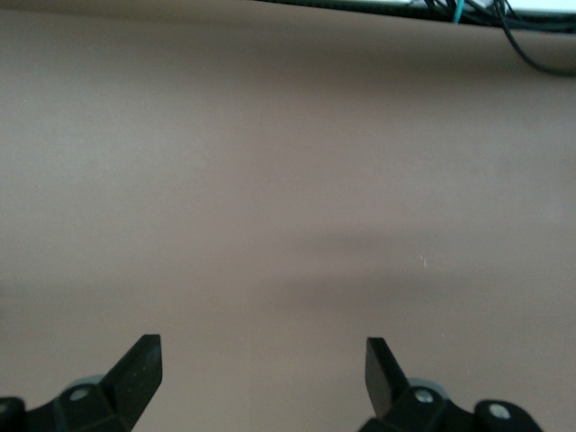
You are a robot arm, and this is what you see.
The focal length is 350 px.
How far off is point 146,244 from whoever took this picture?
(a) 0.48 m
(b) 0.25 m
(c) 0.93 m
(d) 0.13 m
(a) 0.48 m
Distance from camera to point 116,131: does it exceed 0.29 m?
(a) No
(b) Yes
(b) Yes
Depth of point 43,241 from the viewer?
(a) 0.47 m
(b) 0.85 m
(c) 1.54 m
(a) 0.47 m
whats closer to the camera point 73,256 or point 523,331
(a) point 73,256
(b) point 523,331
(a) point 73,256
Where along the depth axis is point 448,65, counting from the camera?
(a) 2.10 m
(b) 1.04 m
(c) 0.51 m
(c) 0.51 m
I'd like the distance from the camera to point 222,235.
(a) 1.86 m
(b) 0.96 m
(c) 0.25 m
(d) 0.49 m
(d) 0.49 m
